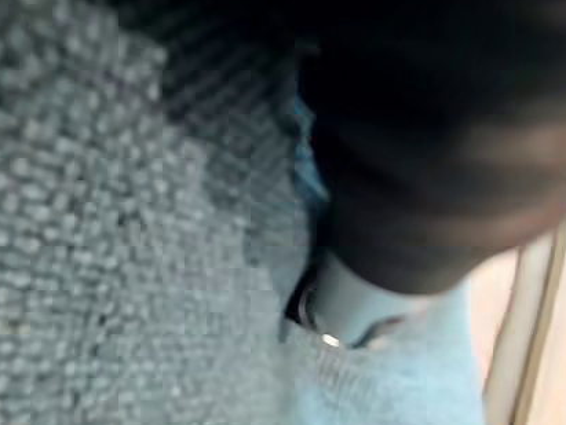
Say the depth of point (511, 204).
6.5 centimeters
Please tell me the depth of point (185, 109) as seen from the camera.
7.1 centimeters
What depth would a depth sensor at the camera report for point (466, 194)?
6.5 centimeters
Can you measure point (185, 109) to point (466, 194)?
4.5 centimeters
